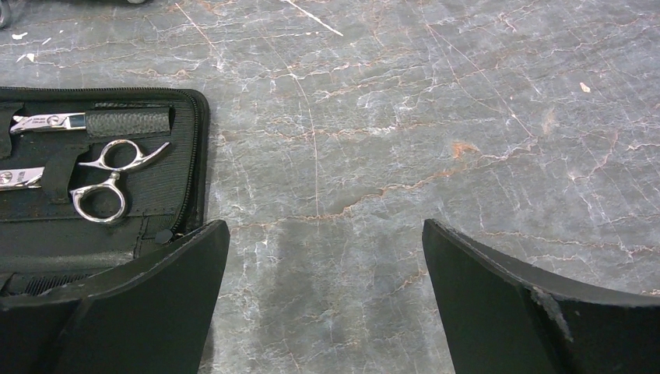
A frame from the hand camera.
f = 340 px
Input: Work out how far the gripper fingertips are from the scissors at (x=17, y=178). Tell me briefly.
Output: The straight-line distance between the gripper tips and the scissors at (x=17, y=178) is 19.8 cm.
